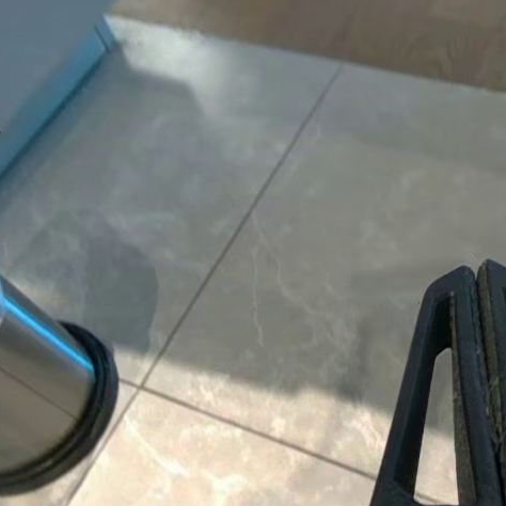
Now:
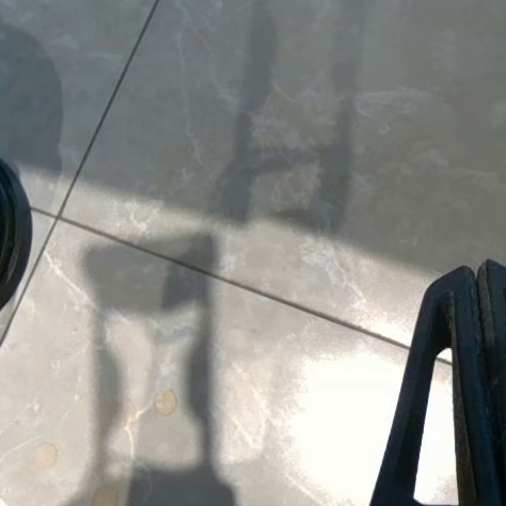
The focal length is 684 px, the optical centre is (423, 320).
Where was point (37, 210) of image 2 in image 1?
[124, 381]
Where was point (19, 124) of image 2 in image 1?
[121, 314]
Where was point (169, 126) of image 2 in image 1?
[240, 316]
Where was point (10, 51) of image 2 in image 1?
[122, 261]
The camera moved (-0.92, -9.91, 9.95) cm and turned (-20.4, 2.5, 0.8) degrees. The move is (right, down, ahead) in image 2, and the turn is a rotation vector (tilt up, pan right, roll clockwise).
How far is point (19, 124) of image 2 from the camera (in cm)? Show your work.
Match in image 1: (121, 314)
Lens distortion: too large to triangulate
Depth ~ 70.5 cm
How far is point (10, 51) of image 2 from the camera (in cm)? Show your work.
Match in image 1: (122, 261)
Lens distortion: too large to triangulate
Depth ~ 71.7 cm
